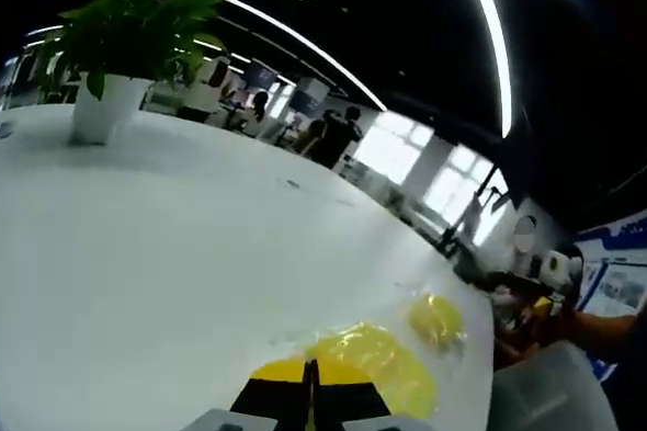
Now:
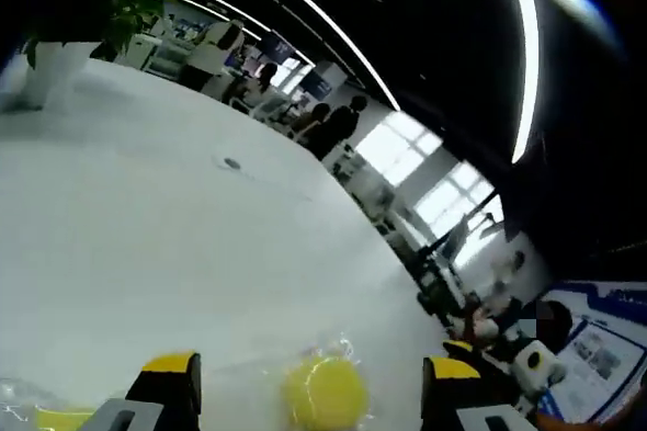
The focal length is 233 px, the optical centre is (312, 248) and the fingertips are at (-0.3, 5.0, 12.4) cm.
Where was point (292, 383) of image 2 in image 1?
[421, 309]
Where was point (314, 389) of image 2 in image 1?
[438, 311]
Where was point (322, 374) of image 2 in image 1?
[437, 298]
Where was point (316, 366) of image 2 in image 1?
[431, 295]
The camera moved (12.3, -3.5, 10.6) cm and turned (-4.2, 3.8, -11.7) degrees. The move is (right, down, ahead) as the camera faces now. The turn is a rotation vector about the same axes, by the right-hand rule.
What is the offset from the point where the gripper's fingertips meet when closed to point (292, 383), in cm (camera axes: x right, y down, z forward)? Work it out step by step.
Match in image 1: (421, 309)
Lens distortion: too large to triangulate
Estimated depth ≈ 17.9 cm
Right of the camera ≈ -1.8 cm
Down from the camera ≈ 11.8 cm
From the fingertips = (right, down, depth) - fingertips = (-1.8, 11.8, 17.9) - (-0.3, 5.0, 12.4) = (-1.5, 6.8, 5.5) cm
Between the fingers? no
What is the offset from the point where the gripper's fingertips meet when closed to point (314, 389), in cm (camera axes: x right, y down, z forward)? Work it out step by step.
Match in image 1: (438, 311)
Lens distortion: too large to triangulate
Estimated depth ≈ 16.8 cm
Right of the camera ≈ 0.1 cm
Down from the camera ≈ 11.7 cm
From the fingertips = (right, down, depth) - fingertips = (0.1, 11.7, 16.8) - (-0.3, 5.0, 12.4) = (0.4, 6.7, 4.4) cm
Between the fingers? no
